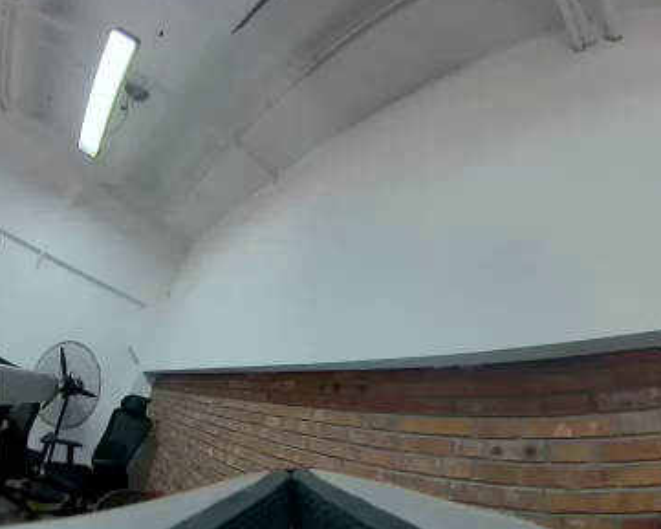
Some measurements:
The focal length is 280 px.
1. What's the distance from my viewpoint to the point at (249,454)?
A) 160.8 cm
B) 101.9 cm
B
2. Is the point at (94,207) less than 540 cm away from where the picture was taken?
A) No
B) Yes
B
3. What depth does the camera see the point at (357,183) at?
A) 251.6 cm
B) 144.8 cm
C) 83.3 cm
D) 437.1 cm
B
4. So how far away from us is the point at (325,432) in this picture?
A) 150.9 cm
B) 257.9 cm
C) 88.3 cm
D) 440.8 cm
C
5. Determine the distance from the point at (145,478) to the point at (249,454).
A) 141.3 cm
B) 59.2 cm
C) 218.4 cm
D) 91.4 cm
A
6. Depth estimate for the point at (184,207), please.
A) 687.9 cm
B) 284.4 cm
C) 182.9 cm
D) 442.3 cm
B
